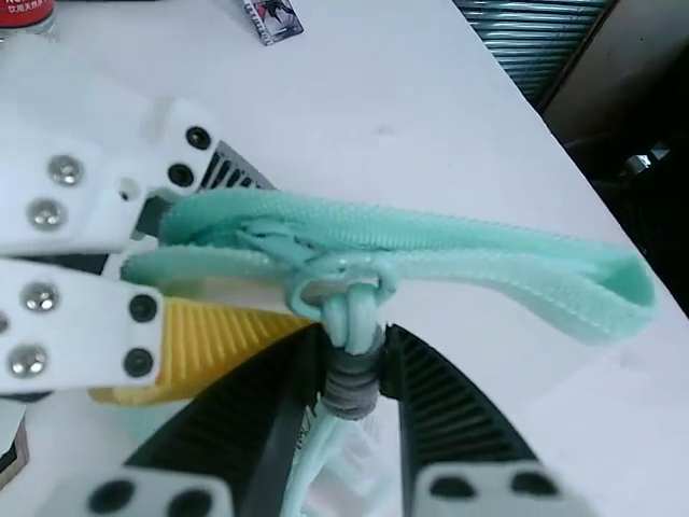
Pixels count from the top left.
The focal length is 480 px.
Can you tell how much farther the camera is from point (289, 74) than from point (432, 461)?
0.328 m
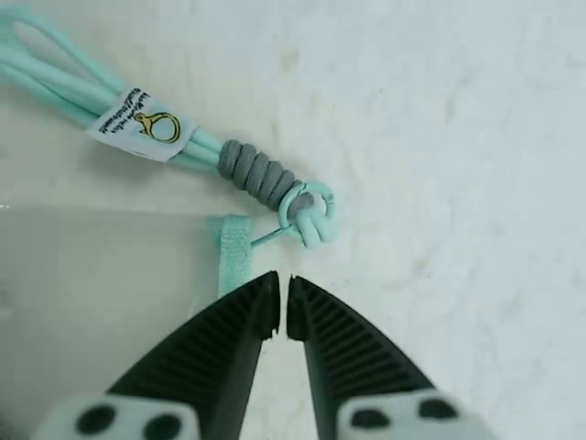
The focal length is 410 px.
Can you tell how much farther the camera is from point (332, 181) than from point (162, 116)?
0.037 m
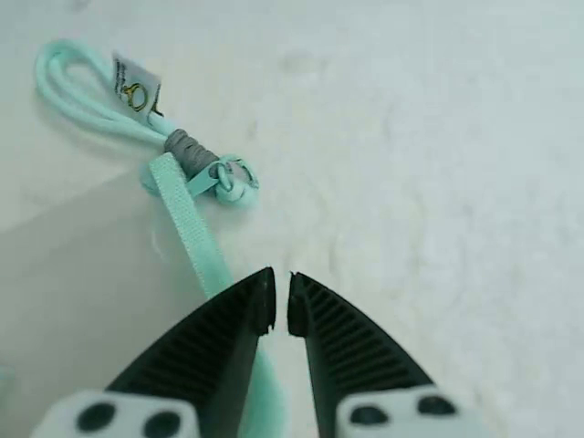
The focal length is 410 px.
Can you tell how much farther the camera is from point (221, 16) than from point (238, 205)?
0.049 m
